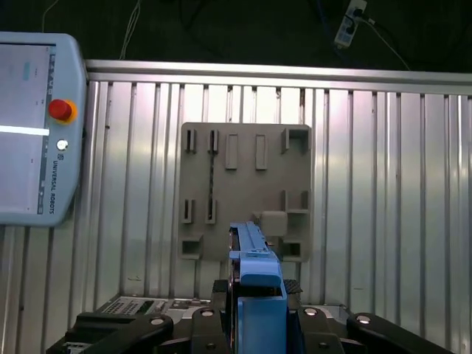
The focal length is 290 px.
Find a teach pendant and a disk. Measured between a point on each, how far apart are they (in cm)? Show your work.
Teach pendant: pixel (34, 125), depth ≈ 44.1 cm
Disk: pixel (254, 258), depth ≈ 14.3 cm
Difference in the image plane ≈ 33.9 cm
Depth difference = 44.1 - 14.3 = 29.8 cm
Total distance = √(difference in the image plane² + depth difference²) = √(33.9² + 29.8²) = 45.1 cm
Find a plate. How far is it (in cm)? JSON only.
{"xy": [246, 169], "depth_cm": 46.3}
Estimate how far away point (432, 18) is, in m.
1.355
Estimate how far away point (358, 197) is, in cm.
47.0
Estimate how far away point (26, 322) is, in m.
0.463
